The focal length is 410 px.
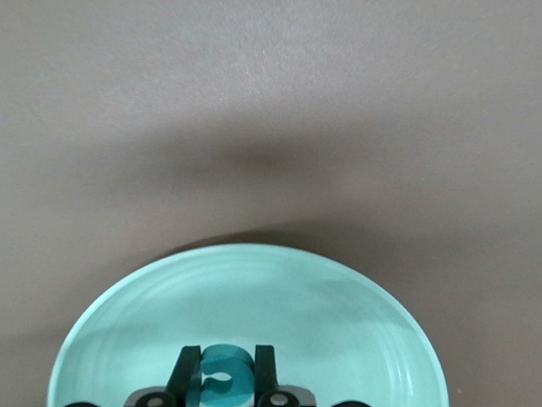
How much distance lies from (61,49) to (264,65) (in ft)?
0.292

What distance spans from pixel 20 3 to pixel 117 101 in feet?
0.182

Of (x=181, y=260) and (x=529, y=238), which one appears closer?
(x=181, y=260)

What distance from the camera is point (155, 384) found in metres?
0.205

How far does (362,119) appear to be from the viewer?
18.7 centimetres

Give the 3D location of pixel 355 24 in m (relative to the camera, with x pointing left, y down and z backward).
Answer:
(-0.036, -0.077, -0.177)

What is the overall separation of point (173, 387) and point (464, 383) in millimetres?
172

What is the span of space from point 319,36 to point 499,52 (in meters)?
0.080

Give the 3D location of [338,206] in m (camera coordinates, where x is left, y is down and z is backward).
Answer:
(-0.032, 0.001, -0.195)

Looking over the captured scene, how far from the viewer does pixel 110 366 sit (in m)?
0.196

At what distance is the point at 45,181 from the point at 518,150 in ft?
0.728

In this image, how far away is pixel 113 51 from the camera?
0.174 m

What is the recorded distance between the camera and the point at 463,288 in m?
0.208

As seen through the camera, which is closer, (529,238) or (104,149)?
(104,149)

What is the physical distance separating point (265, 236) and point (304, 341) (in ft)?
0.189

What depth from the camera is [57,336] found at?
0.204 metres

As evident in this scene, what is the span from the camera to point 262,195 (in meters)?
0.192

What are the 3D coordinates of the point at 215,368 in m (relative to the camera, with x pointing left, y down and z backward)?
(0.020, 0.061, -0.146)

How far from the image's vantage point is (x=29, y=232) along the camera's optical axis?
0.190m

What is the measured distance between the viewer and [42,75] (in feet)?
0.574
